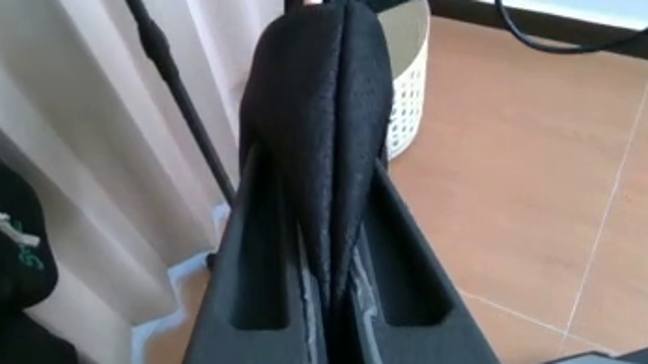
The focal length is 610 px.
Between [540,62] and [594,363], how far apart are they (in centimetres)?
95.1

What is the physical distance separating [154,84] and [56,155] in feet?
0.921

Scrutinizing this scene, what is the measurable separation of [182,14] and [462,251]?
0.823 metres

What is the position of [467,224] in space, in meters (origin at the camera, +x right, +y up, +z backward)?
(0.338, -0.102, -1.488)

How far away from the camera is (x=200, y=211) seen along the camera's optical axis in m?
1.472

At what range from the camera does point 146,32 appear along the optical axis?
0.783 meters

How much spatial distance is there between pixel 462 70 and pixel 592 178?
476mm

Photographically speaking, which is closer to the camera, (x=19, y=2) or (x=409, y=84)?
(x=19, y=2)

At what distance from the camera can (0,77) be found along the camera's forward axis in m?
0.875

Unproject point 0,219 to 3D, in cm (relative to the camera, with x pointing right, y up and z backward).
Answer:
(-33.1, -3.8, -59.0)

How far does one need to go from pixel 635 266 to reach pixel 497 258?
284mm

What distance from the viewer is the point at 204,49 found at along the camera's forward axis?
123.0cm

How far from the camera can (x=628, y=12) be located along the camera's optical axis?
162.1cm

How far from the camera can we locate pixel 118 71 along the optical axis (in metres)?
1.051

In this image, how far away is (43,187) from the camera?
991 mm

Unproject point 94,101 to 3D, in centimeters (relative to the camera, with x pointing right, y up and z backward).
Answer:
(-40.1, 14.0, -102.0)

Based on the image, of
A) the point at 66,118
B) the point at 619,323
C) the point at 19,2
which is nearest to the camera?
the point at 19,2

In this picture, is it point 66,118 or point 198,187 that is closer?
point 66,118

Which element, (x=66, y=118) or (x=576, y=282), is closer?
(x=66, y=118)

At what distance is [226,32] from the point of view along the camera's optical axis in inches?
52.04

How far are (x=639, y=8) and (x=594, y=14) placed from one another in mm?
106

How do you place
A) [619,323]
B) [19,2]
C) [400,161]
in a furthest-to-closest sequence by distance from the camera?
1. [400,161]
2. [619,323]
3. [19,2]

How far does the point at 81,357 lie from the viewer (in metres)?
1.210
